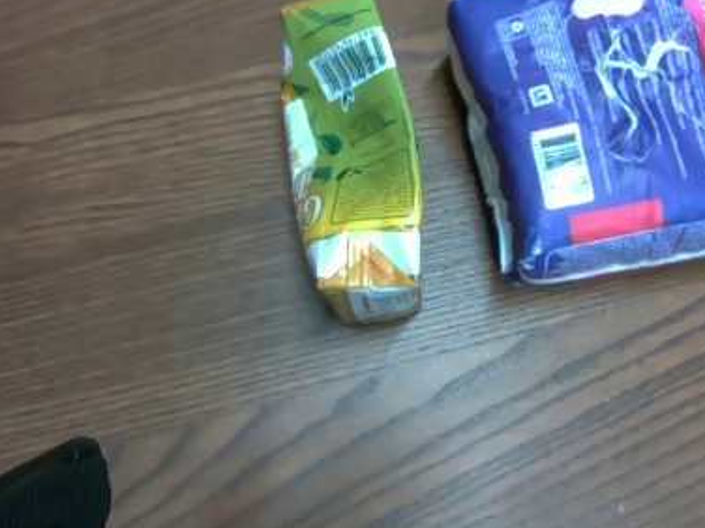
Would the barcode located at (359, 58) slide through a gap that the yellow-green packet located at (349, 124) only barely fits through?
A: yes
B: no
A
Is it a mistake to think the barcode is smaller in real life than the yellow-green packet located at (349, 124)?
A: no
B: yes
A
